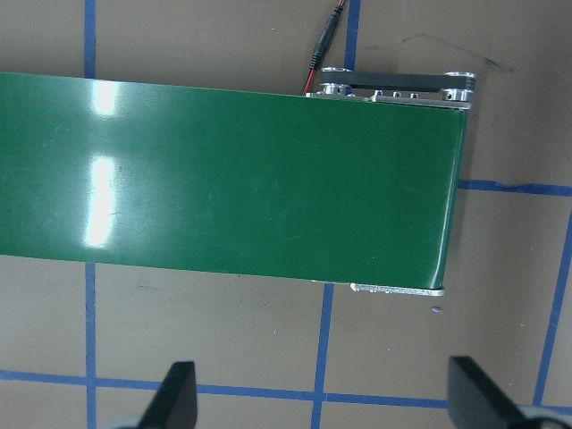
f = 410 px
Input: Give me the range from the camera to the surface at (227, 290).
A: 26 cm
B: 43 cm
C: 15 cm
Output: B
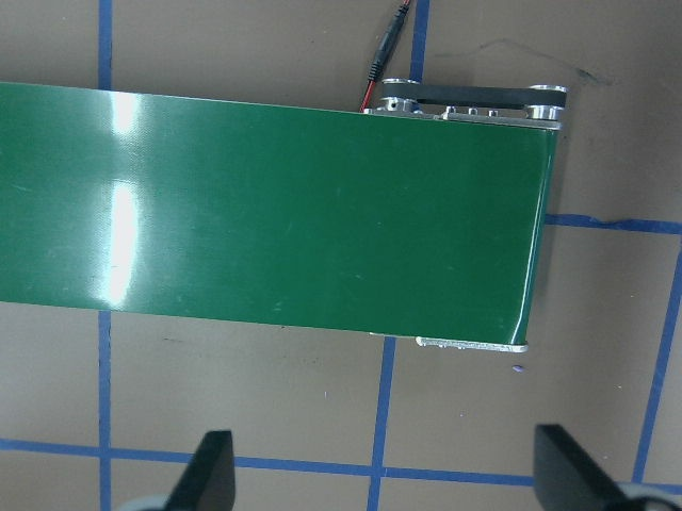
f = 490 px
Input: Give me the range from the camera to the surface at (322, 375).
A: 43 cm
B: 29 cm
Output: A
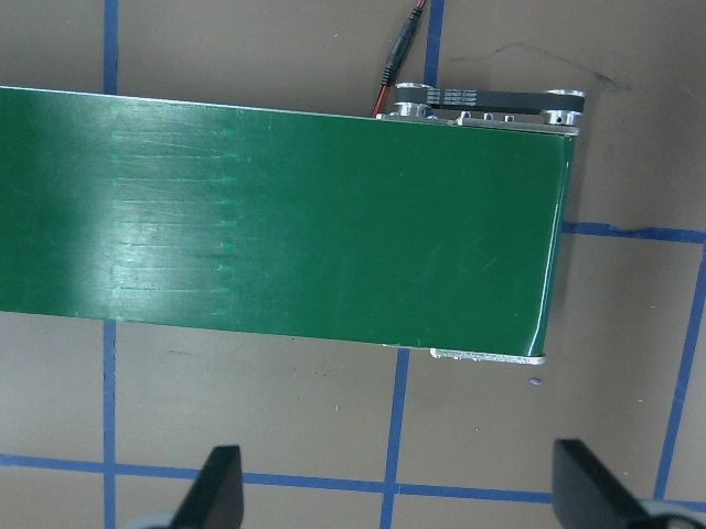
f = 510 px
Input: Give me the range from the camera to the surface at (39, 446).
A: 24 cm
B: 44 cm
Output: B
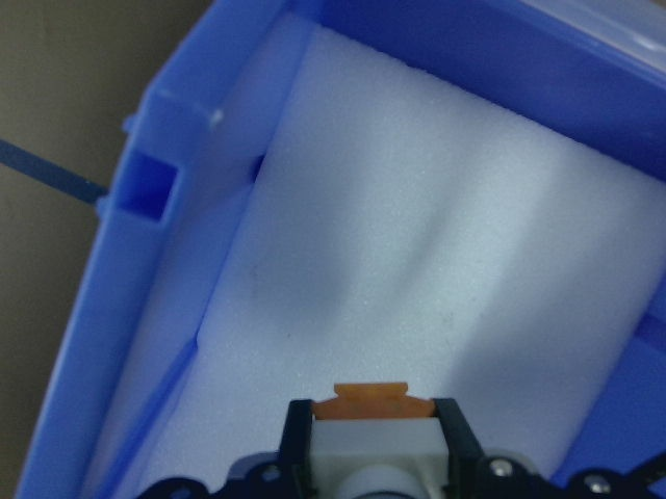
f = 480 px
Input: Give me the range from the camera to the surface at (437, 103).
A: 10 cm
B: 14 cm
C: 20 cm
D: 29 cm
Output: C
